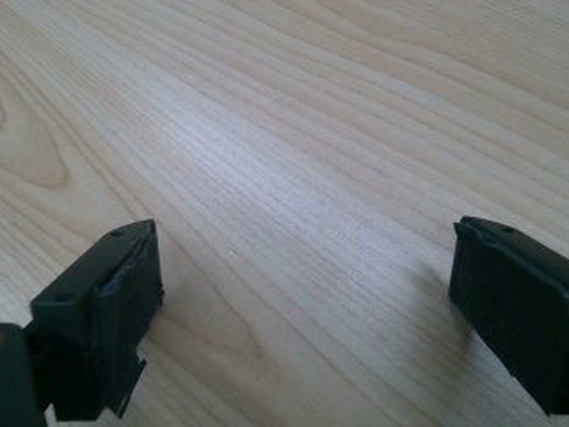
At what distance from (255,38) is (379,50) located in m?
0.049

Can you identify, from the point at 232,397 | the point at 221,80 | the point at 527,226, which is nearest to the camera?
the point at 232,397

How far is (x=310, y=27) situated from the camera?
15.7 centimetres

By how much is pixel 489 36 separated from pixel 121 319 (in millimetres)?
170

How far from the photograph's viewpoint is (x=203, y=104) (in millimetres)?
135

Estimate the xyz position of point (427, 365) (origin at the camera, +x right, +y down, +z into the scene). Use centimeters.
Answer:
(3.5, 3.7, 9.4)

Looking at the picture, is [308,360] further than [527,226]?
No

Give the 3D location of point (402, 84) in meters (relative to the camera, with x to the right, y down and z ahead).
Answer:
(0.043, -0.047, 0.142)

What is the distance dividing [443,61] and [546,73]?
3.8cm

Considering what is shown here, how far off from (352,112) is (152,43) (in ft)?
0.276

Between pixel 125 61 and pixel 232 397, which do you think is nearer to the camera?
pixel 232 397

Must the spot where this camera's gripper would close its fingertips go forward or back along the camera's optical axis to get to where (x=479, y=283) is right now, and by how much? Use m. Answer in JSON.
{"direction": "back", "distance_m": 0.033}

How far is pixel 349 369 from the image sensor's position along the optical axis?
0.093m

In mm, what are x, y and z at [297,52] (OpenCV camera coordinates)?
(5, -62, 149)

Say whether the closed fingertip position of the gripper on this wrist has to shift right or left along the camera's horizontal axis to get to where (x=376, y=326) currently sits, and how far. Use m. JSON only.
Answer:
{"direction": "right", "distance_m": 0.018}

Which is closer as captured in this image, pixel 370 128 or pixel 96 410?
pixel 96 410

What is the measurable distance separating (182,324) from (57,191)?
0.058m

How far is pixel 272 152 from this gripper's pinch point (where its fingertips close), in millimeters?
30

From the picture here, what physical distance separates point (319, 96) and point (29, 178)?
3.89 inches

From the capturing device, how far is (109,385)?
6.2cm

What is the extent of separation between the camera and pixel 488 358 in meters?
0.095

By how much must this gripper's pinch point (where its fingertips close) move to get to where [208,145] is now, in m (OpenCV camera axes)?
(-0.030, -0.029, 0.013)

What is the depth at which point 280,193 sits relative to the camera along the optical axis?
0.117m

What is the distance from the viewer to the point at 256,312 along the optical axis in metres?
0.099

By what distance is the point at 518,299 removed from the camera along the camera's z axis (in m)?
0.068

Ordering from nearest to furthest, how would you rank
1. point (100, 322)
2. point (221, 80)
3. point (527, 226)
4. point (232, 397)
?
point (100, 322)
point (232, 397)
point (527, 226)
point (221, 80)

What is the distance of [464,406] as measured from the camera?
0.090m
